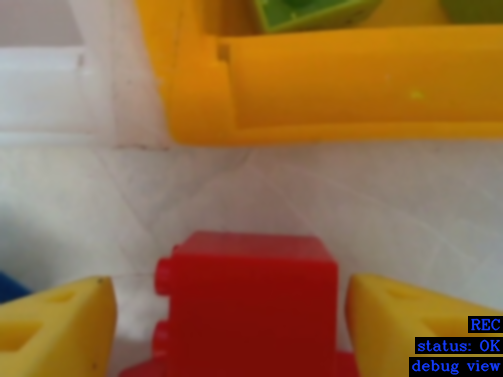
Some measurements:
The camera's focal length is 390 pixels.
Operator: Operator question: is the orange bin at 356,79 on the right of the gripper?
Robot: yes
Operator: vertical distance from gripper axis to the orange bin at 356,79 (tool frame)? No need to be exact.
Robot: 5 centimeters up
